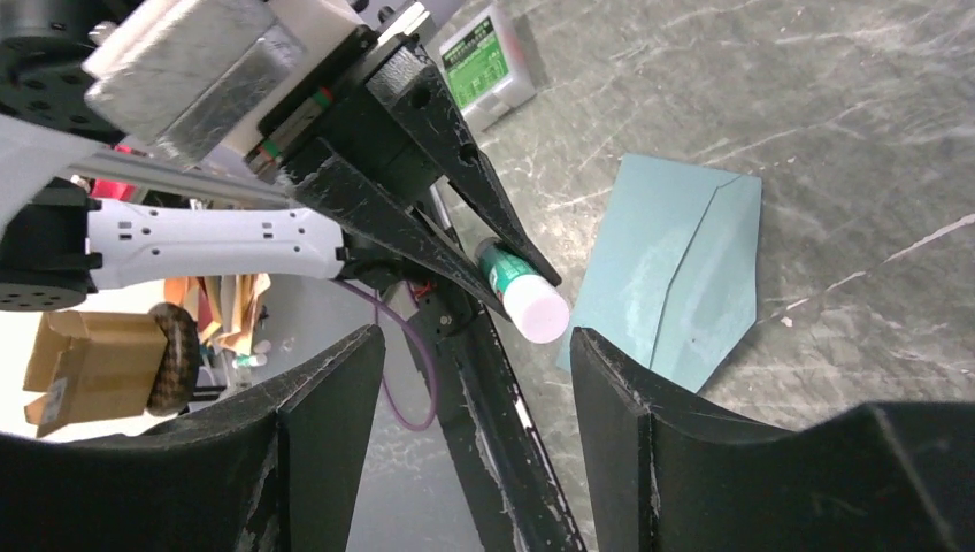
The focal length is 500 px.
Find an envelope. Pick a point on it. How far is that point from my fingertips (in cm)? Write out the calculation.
Where the fingertips would meet: at (477, 336), depth ≈ 14.9 cm
Envelope: at (665, 299), depth ≈ 44.5 cm
Ahead = object depth − fingertip depth = 44.5 − 14.9 = 29.6 cm
Right of the fingertips ≈ 15.6 cm
Down from the fingertips ≈ 0.4 cm
Straight-line distance = √(ahead² + right² + down²) = √(29.6² + 15.6² + 0.4²) = 33.5 cm
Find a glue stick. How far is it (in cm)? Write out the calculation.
Location: (536, 307)
Opposite edges: (503, 307), (536, 274)
Apparent span = √((536 − 503)² + (307 − 274)²) = 47 px
True span ≈ 1.8 cm
Distance = focal length × true span / apparent span = 500 × 1.8 / 47 = 19.1 cm
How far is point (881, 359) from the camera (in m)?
0.352
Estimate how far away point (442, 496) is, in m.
0.578
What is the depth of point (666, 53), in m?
0.466
